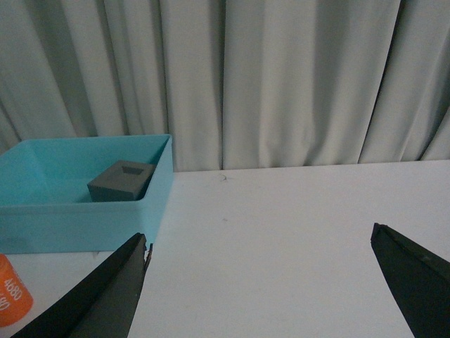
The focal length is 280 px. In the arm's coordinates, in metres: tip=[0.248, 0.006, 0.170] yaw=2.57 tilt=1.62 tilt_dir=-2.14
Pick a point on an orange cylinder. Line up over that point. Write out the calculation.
Orange cylinder: pixel (16, 299)
Going straight down, the gripper lands: below the picture
Offset right in the picture: about -0.272 m
Offset up in the picture: about 0.152 m
Picture right, in the arm's axes = (cos(yaw), sin(yaw)) = (cos(2.57), sin(2.57)) = (-0.841, 0.541)
Picture up, in the arm's axes = (-sin(yaw), cos(yaw)) = (-0.541, -0.841)
Move = offset right * picture right + offset up * picture up = -0.272 * (-0.841, 0.541) + 0.152 * (-0.541, -0.841) = (0.147, -0.275) m
New position = tip + move = (0.248, 0.006) + (0.147, -0.275) = (0.395, -0.269) m
Length of the move = sqrt(0.147^2 + (-0.275)^2) = 0.312 m
Already lined up (within 0.02 m)? 0.312 >= 0.02, so no
